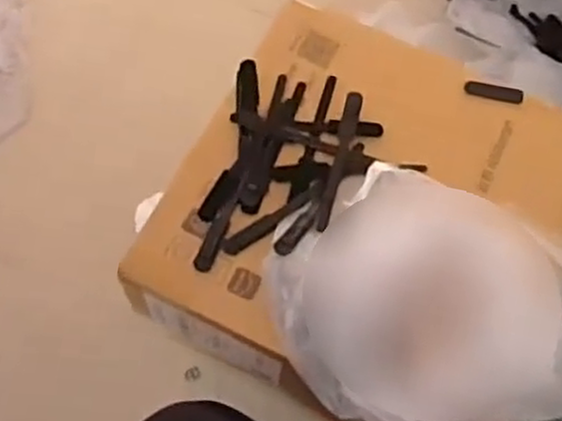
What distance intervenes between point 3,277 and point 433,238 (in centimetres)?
75.0

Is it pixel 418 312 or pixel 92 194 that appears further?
pixel 92 194

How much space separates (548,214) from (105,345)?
69.8cm

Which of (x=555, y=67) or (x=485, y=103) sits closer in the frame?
(x=485, y=103)

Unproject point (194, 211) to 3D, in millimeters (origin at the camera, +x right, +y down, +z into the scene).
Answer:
(-82, 1, 693)

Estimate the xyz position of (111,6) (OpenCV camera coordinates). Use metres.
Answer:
(-0.249, -0.300, 1.080)

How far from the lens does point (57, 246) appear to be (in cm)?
112.3

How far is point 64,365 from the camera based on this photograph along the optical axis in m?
1.07

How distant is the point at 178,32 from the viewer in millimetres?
1102

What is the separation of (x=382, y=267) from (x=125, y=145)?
0.65 metres

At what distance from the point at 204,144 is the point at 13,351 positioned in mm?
537

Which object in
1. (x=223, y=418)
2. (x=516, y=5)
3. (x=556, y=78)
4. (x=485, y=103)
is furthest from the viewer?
(x=516, y=5)

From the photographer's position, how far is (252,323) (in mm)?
651

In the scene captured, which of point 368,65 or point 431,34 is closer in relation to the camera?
point 368,65

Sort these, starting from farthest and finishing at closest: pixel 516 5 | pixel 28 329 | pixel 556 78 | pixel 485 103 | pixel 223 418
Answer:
pixel 516 5 → pixel 28 329 → pixel 556 78 → pixel 485 103 → pixel 223 418

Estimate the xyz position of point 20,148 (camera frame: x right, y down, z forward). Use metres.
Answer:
(-0.394, -0.094, 1.111)

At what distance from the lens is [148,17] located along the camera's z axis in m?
1.09

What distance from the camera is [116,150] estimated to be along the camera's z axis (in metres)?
1.13

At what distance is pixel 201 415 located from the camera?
0.57 metres

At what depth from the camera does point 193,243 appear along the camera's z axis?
0.68 meters

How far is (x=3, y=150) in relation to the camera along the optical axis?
3.637 feet

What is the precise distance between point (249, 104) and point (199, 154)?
0.07 metres

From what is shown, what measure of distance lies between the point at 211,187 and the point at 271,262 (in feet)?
0.32
